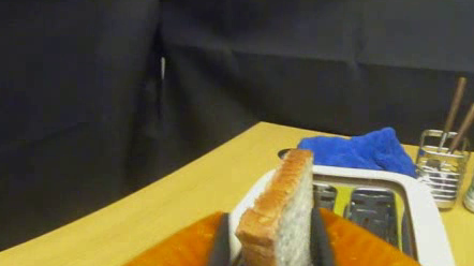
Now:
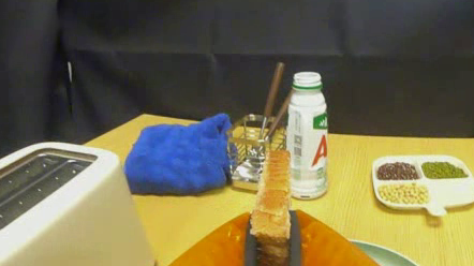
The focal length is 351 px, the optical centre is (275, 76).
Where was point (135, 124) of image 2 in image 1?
[265, 134]
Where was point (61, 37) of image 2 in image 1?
[160, 29]
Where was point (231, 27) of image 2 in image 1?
[382, 36]
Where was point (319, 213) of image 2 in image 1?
out of view
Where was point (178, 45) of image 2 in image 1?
[316, 51]
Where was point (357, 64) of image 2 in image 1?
out of view
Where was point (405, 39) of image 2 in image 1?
out of view
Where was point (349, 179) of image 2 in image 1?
out of view
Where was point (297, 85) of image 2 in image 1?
out of view
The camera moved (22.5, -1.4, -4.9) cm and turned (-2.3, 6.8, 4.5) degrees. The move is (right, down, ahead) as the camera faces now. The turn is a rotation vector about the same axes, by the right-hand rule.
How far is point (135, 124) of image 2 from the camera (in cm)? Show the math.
Match in image 1: (265, 134)
Lens distortion: too large to triangulate
Depth ≈ 81.3 cm
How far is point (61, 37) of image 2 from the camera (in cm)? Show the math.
Match in image 1: (160, 29)
Lens distortion: too large to triangulate
Depth ≈ 96.4 cm
